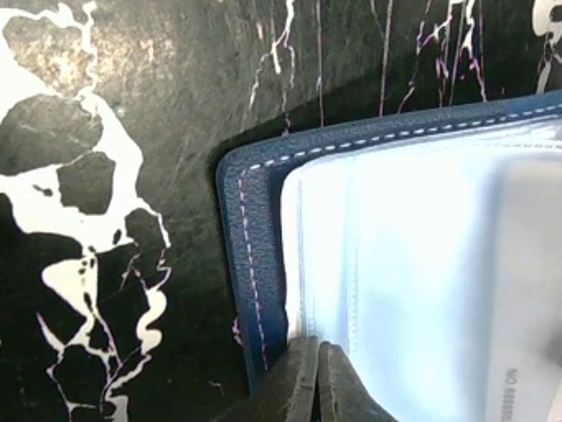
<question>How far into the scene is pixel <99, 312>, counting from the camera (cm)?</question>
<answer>11.4cm</answer>
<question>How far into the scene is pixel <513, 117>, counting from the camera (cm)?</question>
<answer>13.8cm</answer>
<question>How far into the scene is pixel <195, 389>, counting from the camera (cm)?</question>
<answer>13.5cm</answer>
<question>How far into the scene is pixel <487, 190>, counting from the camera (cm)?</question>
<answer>13.6cm</answer>
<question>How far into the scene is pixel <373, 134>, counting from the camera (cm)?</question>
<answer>13.0cm</answer>
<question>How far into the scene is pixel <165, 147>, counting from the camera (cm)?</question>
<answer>11.0cm</answer>
